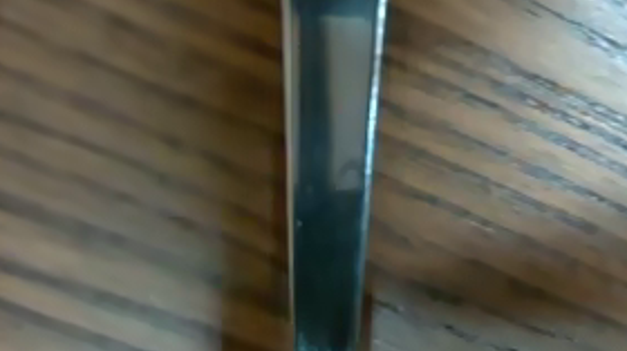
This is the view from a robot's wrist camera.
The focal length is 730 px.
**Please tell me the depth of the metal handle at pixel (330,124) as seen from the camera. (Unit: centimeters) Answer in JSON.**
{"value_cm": 8.2}

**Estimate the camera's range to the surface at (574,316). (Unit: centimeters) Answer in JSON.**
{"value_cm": 8.5}

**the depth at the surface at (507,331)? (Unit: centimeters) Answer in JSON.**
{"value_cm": 8.7}

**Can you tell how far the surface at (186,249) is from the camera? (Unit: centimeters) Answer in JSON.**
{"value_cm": 9.1}

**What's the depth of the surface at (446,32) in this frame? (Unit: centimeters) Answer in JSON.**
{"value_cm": 7.7}

